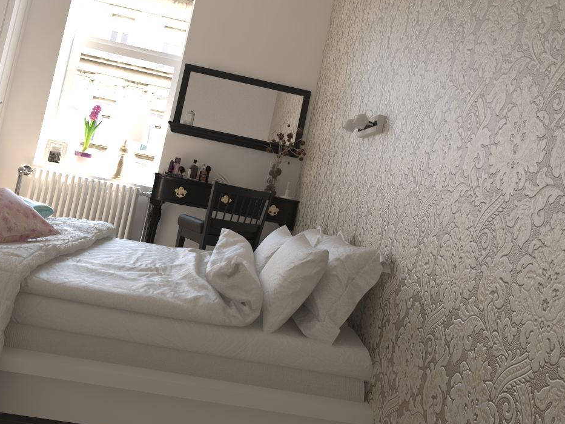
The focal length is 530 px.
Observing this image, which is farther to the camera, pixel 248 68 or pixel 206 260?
pixel 248 68

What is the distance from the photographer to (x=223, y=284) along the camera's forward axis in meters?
1.75

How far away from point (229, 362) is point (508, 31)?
1.24 meters

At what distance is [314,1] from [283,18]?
12.2 inches

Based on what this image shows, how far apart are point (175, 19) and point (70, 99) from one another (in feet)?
3.67

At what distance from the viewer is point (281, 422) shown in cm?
171

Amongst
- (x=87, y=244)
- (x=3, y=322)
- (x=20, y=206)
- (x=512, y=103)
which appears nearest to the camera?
(x=512, y=103)

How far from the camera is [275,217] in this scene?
4011 millimetres

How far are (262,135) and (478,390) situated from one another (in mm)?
3448

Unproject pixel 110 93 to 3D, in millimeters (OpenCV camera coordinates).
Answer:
(-1459, -1002, 4475)

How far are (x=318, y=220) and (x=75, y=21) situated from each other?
9.24 ft

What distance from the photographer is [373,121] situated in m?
2.22

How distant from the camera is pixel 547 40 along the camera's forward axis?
41.5 inches

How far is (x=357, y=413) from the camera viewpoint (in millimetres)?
1691

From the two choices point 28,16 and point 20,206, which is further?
point 28,16

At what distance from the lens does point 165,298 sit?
5.63ft

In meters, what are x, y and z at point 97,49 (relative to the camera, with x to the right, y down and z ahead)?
(-1.57, -1.37, 4.43)

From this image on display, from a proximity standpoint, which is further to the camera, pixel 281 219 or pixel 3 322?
pixel 281 219

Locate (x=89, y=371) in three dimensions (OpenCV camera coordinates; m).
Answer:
(-0.55, 0.45, 1.60)

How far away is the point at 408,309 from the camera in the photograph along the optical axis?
1.56m

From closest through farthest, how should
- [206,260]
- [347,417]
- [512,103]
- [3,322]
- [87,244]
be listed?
[512,103], [3,322], [347,417], [87,244], [206,260]

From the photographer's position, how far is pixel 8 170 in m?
4.19

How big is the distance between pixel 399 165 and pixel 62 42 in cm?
338
